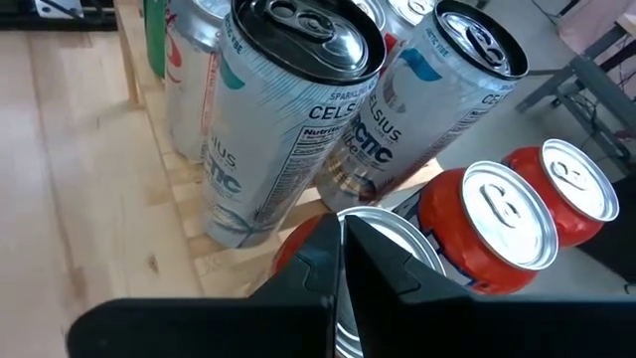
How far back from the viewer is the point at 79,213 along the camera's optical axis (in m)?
0.342

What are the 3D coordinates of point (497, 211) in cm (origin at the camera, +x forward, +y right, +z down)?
(14.5, 8.2, 1.6)

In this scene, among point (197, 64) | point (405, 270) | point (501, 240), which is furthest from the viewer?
point (197, 64)

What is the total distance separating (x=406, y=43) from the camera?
162mm

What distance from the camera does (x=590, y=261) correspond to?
6.250ft

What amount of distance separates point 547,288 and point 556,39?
3.171m

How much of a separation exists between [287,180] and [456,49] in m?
0.093

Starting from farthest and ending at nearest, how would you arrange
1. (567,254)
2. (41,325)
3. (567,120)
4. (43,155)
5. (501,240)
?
1. (567,120)
2. (567,254)
3. (43,155)
4. (41,325)
5. (501,240)

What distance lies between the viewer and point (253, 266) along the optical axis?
216mm

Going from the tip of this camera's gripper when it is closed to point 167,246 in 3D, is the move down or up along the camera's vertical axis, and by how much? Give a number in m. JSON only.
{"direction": "down", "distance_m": 0.059}

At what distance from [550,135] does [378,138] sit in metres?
2.859

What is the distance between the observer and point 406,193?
0.305 meters

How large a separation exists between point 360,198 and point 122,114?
1.152 feet

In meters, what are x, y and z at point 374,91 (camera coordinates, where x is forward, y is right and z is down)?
(0.185, 0.033, -0.048)

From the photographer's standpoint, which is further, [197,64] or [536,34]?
[536,34]

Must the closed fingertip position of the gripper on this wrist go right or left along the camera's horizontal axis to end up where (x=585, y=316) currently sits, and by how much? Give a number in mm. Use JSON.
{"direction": "right", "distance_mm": 18}

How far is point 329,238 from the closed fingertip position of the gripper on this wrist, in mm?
25

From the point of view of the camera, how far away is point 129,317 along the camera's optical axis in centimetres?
3.4

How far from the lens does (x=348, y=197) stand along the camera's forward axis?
23.6cm

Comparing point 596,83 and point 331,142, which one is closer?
point 331,142

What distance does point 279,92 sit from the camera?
9.8cm

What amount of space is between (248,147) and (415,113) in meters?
0.089

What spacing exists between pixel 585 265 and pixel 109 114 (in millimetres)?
2430

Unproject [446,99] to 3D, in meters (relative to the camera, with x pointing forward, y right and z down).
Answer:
(0.152, 0.062, -0.036)

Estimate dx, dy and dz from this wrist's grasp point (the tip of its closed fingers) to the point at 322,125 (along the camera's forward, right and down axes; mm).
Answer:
(1, -8, -36)

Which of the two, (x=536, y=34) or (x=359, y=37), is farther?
(x=536, y=34)

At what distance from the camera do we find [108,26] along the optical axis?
46.9cm
